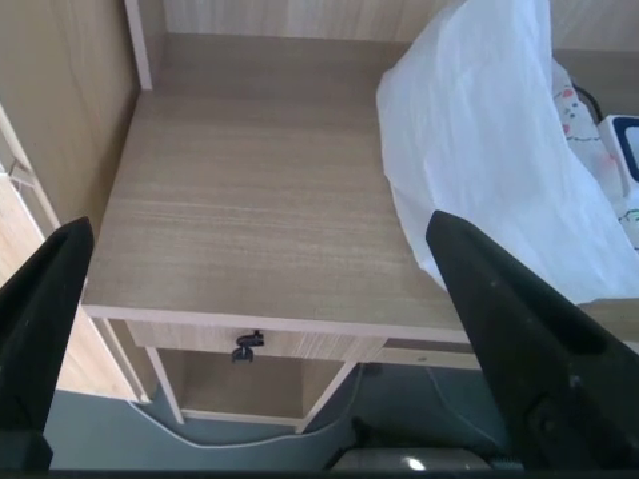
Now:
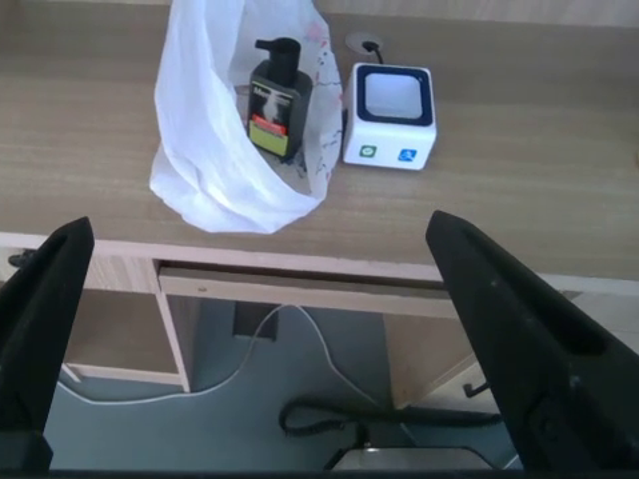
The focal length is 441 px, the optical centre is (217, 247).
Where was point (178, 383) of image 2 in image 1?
[291, 425]
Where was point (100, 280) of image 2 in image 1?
[308, 352]
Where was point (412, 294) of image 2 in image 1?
out of view
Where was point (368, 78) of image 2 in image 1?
[628, 132]
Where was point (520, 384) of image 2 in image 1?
on the gripper
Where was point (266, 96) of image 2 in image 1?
hidden
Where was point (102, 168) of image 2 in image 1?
[334, 235]
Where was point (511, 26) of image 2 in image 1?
out of view
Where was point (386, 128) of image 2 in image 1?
out of view
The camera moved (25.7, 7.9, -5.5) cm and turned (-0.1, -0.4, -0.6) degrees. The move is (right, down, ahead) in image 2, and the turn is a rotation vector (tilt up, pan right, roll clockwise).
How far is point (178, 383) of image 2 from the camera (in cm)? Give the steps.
In image 1: (291, 425)
Lens distortion: small
Without the rotation = (291, 425) rotated by (0.1, 0.4, 0.6) degrees = (292, 425)
Shift in x = 292 − 178 = 114 px
Pixels from centre = 292 − 217 = 75 px
Depth = (focal length × move right − pixels from centre × move ahead) ÷ shift = (441 × 25.7 − 75 × (-5.5)) ÷ 114 = (11333.7 − (-412.5)) ÷ 114 = 11746.2 ÷ 114 = 103.0 cm
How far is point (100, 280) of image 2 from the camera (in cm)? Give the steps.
In image 1: (308, 352)
Lens distortion: small
Without the rotation = (308, 352) rotated by (0.1, 0.4, 0.6) degrees = (310, 352)
Shift in x = 310 − 100 = 210 px
Pixels from centre = 310 − 217 = 93 px
Depth = (focal length × move right − pixels from centre × move ahead) ÷ shift = (441 × 25.7 − 93 × (-5.5)) ÷ 210 = (11333.7 − (-511.5)) ÷ 210 = 11845.2 ÷ 210 = 56.4 cm
